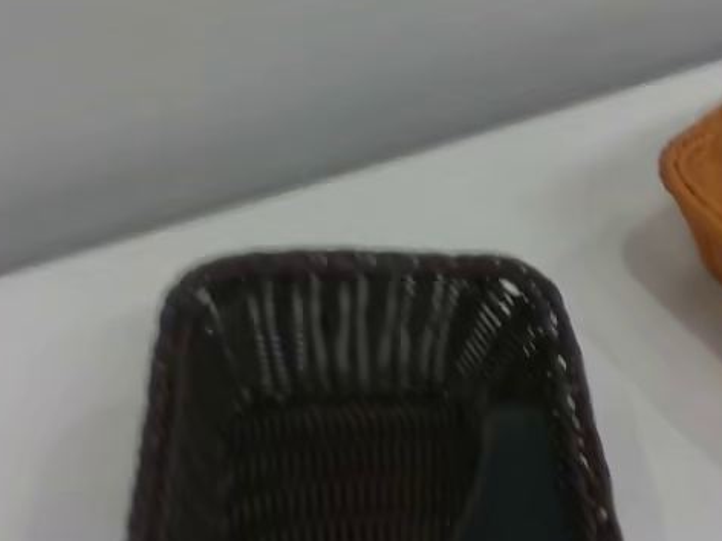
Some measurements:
Of the pair the black basket at (372, 457) and the grey wall at (372, 43), the one farther out is the grey wall.
Between point (488, 248) and point (2, 474), the nearer to the camera turns out to be point (2, 474).
Between point (178, 95) and point (351, 265), the one lying at greater depth is point (178, 95).
Point (274, 80) lies at roughly 29.7 inches from the camera.
Measured point to point, the grey wall at (372, 43) and point (351, 265) are 11.0 inches apart.
Comparing point (367, 109) with point (699, 375), the nearer to the camera is point (699, 375).
